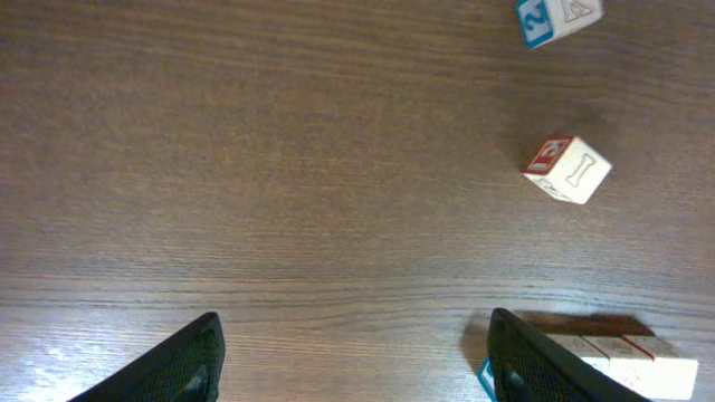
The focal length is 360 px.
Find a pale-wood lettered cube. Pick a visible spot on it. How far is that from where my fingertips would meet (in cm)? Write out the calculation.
Where the fingertips would meet: pixel (355, 330), depth ~ 9.5 cm
Pale-wood lettered cube: pixel (566, 169), depth ~ 21.7 cm
Ahead = object depth - fingertip depth = 21.7 - 9.5 = 12.2 cm
Right of the fingertips ~ 12.6 cm
Down from the fingertips ~ -5.4 cm
Straight-line distance = sqrt(ahead**2 + right**2 + down**2) = sqrt(12.2**2 + 12.6**2 + (-5.4)**2) = 18.4 cm
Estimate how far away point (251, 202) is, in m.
0.236
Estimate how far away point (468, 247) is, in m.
0.250
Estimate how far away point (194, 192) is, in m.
0.233
